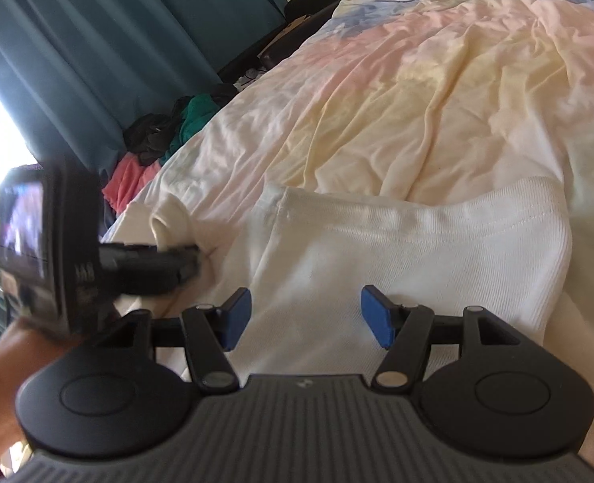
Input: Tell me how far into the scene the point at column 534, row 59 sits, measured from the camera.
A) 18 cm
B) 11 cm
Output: A) 18 cm
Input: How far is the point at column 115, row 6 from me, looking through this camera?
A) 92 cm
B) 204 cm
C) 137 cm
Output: A) 92 cm
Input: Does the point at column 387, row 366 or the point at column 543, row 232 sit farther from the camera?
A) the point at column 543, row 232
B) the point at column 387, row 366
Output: A) the point at column 543, row 232
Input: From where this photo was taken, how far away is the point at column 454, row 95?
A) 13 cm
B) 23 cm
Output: B) 23 cm
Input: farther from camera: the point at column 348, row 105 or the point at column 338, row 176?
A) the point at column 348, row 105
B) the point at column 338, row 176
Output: A) the point at column 348, row 105
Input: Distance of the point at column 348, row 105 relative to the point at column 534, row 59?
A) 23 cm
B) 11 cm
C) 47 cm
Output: A) 23 cm
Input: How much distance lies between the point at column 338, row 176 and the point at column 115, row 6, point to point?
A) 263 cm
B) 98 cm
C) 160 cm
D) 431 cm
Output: C) 160 cm
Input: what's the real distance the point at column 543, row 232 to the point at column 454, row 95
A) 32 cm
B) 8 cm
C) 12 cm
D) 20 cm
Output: D) 20 cm
